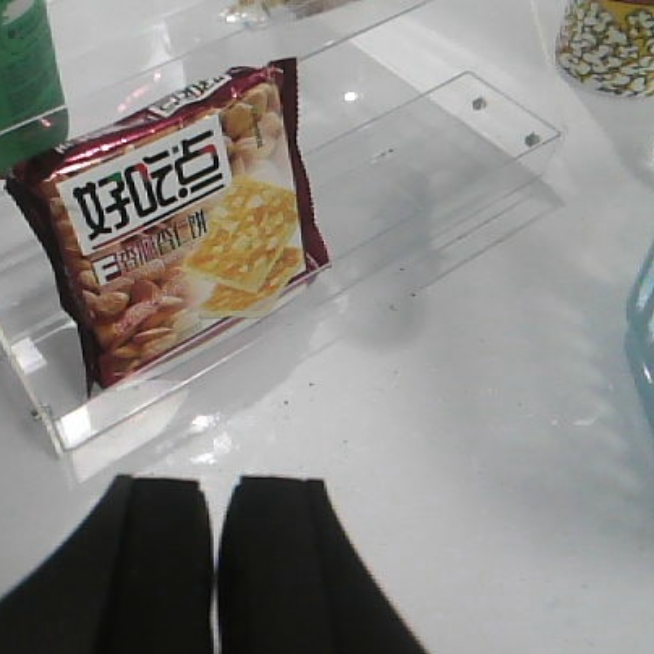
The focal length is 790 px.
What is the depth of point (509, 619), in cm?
34.1
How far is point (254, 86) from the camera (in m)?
0.358
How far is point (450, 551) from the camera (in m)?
0.359
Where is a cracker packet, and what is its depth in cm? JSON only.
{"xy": [170, 217], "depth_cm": 35.9}
